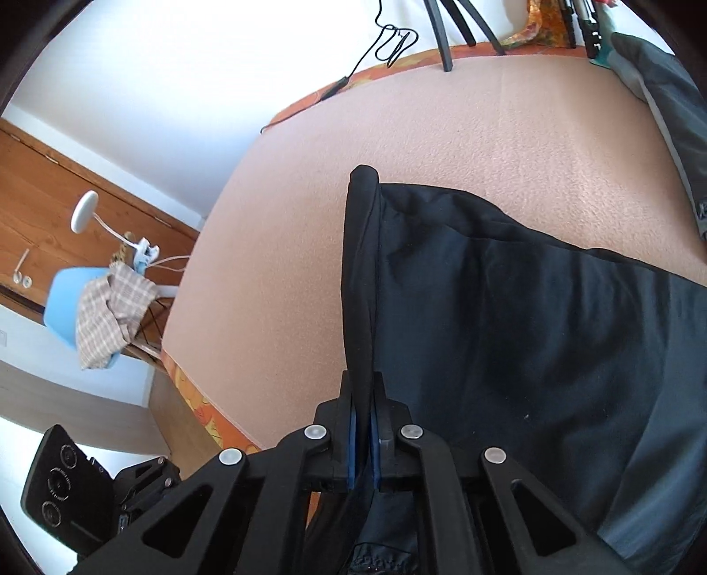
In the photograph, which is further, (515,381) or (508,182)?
(508,182)

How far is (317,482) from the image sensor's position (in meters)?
0.064

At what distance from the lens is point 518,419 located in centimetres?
11.3

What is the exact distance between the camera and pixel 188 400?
1.025ft

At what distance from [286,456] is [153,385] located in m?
1.915

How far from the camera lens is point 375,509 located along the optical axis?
0.121m

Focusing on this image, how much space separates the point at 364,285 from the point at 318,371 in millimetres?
103

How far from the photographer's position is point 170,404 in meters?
1.146

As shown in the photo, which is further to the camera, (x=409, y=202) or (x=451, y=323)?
(x=409, y=202)

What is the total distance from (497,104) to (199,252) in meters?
0.522

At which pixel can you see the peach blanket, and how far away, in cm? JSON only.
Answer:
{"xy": [287, 221], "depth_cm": 29.5}

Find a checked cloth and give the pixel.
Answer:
(106,310)

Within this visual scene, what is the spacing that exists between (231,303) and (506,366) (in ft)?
0.977

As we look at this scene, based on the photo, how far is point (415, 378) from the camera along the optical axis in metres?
0.146

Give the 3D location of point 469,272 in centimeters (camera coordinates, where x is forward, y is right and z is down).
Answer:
(15.0, 6.7, -2.0)

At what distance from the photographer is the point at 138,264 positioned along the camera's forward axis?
0.607 meters

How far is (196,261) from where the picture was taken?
0.446 meters

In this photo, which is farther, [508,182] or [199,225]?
[199,225]

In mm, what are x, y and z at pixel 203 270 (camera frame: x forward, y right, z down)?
(402, -254, -60)
